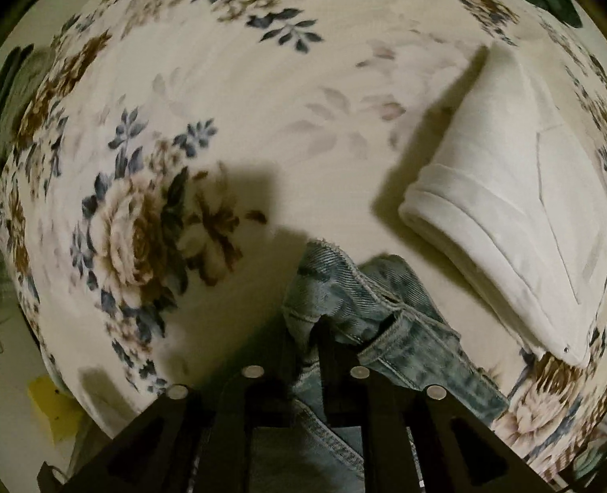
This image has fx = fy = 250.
- depth to the floral bedsheet at [235, 107]: 6.5 inches
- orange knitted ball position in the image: Not in this picture
